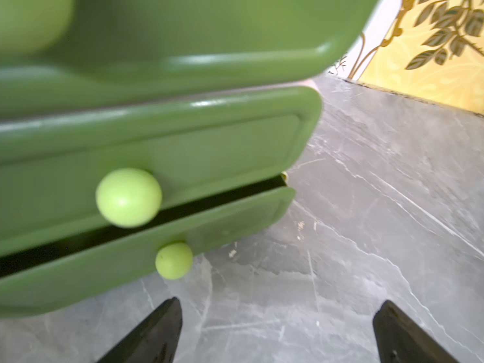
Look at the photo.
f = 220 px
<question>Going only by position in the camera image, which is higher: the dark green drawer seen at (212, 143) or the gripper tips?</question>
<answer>the dark green drawer seen at (212, 143)</answer>
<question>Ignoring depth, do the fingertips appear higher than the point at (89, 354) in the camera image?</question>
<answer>yes</answer>
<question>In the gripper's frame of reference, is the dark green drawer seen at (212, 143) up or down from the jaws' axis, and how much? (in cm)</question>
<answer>up by 6.0 centimetres</answer>
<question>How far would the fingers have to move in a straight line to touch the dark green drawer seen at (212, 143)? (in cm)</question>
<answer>around 7.6 centimetres</answer>
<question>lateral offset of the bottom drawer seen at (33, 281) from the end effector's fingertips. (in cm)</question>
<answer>left by 12.6 centimetres</answer>
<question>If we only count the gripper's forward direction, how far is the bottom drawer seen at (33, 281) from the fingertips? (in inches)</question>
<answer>around 0.7 inches</answer>
